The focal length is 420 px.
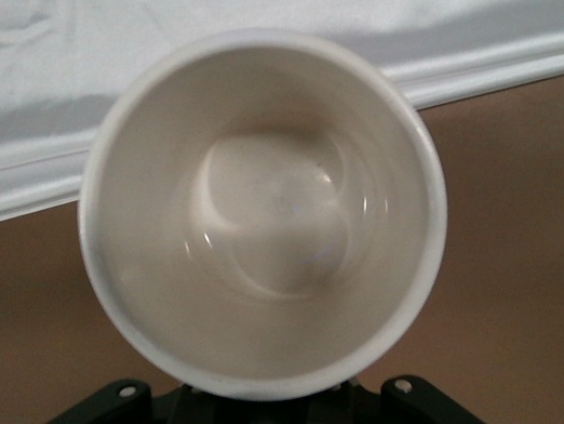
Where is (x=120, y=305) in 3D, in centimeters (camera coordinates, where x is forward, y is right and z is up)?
(10.5, -4.0, -2.3)

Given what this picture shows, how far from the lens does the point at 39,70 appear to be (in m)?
0.29

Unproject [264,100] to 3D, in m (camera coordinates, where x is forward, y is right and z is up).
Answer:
(0.141, -0.006, 0.038)

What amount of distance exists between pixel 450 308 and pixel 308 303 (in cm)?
15.8

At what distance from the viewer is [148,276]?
0.415ft

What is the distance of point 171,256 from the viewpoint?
147mm

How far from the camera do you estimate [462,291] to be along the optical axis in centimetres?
27.5

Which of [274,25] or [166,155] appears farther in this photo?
[274,25]

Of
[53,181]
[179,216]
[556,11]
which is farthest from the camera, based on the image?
[53,181]

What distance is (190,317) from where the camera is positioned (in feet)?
0.42

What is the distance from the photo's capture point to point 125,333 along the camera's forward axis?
0.340 feet

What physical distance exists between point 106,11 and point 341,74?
0.787 feet

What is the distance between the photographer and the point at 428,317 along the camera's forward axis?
0.917ft

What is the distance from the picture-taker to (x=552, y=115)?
0.845ft

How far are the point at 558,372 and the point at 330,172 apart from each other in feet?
0.76

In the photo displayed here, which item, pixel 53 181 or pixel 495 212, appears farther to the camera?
pixel 53 181

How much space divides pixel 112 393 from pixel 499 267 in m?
0.25
